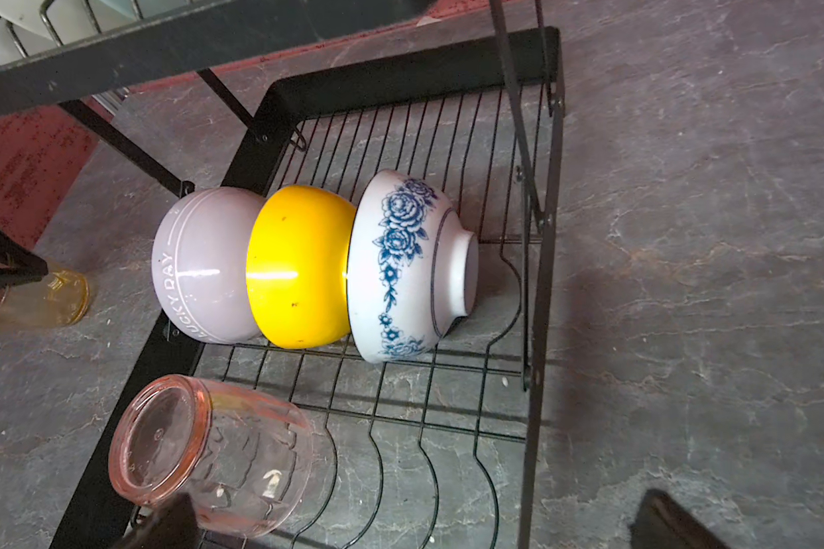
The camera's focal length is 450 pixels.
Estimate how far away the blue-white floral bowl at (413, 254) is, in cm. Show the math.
True size ≈ 9.6 cm
Opposite edges: (412, 178), (412, 355)
Size in pixels = 355 − 178 = 177 px
Distance from the camera = focal length × true size / size in pixels = 450 × 9.6 / 177 = 24.4 cm
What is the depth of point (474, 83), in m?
0.40
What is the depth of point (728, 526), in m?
0.23
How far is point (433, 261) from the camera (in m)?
0.24
